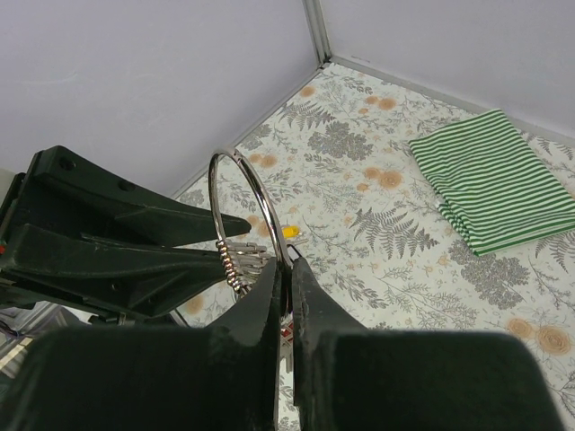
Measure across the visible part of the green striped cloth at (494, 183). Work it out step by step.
Physical size ≈ 19.8 cm
Edges: (438, 209), (541, 162)
Size in pixels = √((541 − 438)² + (209 − 162)²) = 113 px
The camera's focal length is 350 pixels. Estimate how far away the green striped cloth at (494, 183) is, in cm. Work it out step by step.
Depth = focal length × physical size ÷ size in pixels = 350 × 19.8 ÷ 113 = 61.3 cm
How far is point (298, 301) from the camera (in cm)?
9.7
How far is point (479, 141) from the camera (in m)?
0.669
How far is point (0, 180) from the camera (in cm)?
19.1
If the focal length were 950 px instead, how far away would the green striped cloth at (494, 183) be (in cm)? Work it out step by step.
Depth = focal length × physical size ÷ size in pixels = 950 × 19.8 ÷ 113 = 166.5 cm
